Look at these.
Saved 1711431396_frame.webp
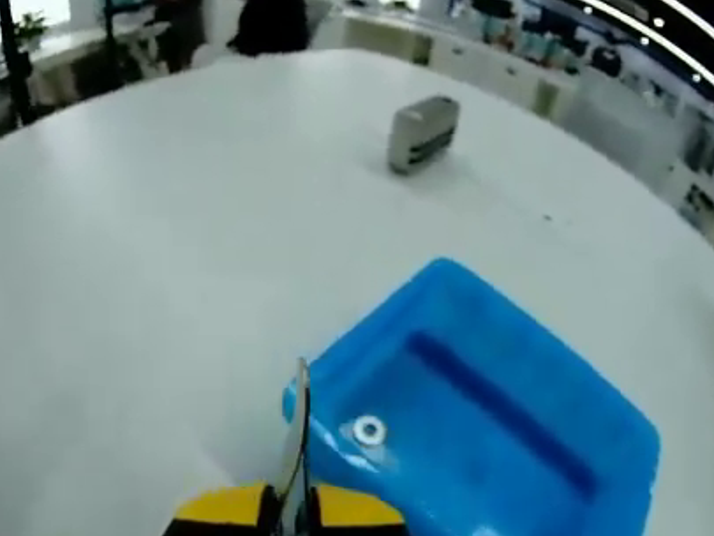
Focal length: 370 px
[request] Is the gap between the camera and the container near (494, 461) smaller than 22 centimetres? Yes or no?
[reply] yes
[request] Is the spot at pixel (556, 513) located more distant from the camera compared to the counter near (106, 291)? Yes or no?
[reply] no
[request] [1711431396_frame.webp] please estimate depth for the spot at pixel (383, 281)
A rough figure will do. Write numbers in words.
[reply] twenty-six centimetres
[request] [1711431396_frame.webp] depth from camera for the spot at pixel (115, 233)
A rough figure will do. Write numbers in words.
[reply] twenty-five centimetres
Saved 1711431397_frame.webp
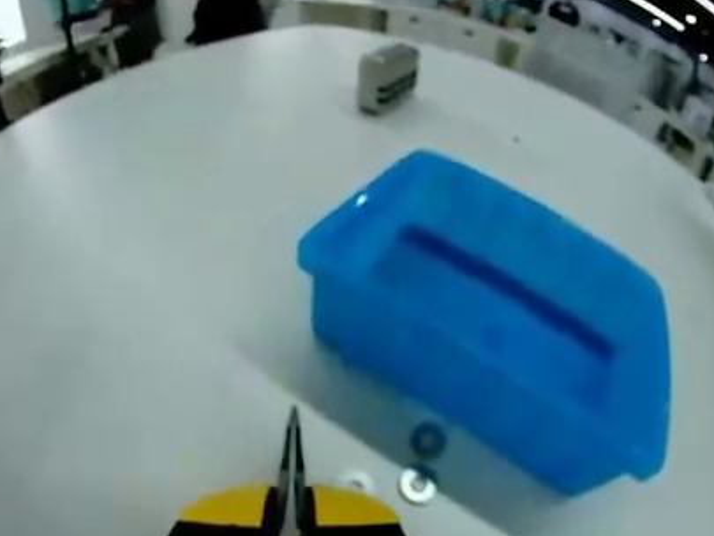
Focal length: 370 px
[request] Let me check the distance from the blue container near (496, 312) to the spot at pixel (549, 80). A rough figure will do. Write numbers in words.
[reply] one hundred thirty-six centimetres
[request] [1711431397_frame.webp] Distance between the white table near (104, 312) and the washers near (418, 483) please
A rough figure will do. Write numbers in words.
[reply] eighteen centimetres
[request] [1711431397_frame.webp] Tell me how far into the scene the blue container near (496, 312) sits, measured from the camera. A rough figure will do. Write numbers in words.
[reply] twenty centimetres
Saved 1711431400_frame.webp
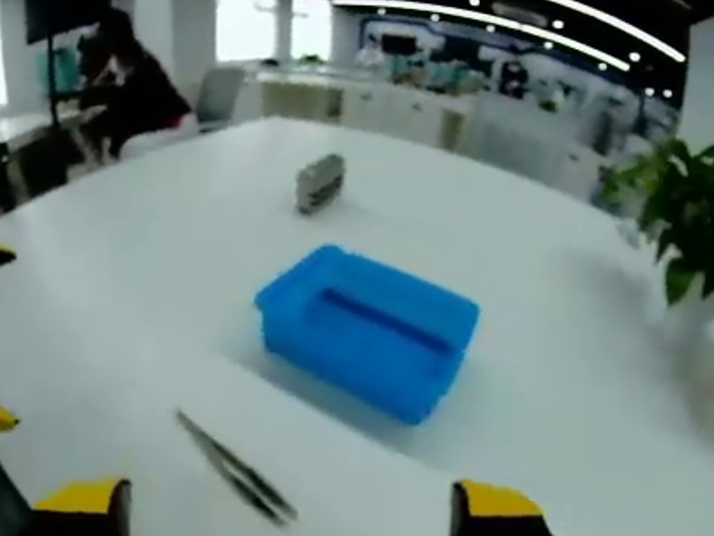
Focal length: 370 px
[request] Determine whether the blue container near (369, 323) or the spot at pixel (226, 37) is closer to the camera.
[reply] the blue container near (369, 323)
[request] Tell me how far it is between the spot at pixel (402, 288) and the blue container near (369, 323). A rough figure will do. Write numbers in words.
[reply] five centimetres
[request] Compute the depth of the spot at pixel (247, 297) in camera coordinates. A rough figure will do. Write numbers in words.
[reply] thirty-eight centimetres
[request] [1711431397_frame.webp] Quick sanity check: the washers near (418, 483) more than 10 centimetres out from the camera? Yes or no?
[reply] yes
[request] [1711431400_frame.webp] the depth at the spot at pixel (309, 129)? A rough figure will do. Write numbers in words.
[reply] one hundred nine centimetres
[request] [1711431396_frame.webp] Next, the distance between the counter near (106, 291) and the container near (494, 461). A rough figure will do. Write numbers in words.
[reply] twenty-six centimetres
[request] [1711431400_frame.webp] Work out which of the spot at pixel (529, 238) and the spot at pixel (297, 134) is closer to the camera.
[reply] the spot at pixel (529, 238)
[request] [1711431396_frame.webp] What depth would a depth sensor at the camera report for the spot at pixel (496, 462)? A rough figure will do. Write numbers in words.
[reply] seventeen centimetres
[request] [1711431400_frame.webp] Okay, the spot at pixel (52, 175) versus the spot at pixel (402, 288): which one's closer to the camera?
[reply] the spot at pixel (402, 288)
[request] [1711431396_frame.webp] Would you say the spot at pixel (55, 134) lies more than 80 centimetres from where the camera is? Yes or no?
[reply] no
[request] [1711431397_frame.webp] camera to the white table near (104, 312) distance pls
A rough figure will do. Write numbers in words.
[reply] seventeen centimetres
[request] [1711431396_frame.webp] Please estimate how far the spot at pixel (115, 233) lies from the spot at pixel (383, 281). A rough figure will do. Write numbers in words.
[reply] twenty-one centimetres
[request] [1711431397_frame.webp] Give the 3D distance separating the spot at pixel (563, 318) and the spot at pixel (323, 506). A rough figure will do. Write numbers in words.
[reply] eighteen centimetres
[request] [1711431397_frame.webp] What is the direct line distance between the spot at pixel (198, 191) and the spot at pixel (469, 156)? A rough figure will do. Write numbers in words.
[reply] twenty-five centimetres
